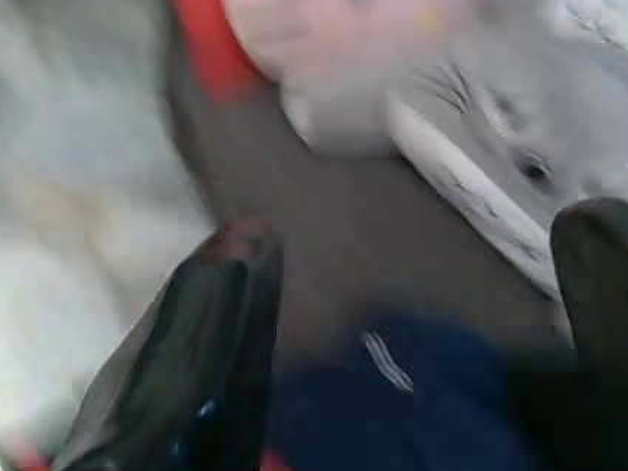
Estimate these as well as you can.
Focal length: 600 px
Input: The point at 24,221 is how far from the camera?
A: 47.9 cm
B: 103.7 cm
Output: B
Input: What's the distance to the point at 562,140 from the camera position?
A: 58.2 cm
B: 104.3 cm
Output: A
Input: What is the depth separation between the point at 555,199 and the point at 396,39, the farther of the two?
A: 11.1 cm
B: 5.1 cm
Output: A
